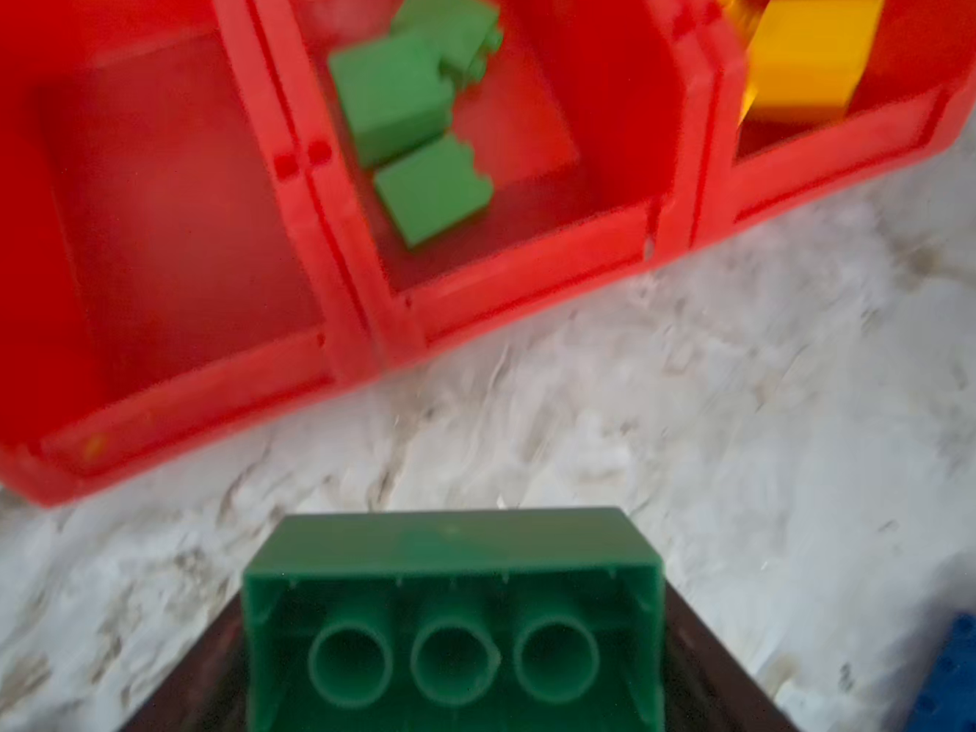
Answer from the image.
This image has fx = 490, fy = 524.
Of the long dark green lego near (424, 620) and the small green brick near (434, 191), is the long dark green lego near (424, 620) the one that isn't nearer the camera? no
If you cropped rows off the bottom of the photo one at a time, which of the long dark green lego near (424, 620) or the small green brick near (434, 191) would disappear first? the long dark green lego
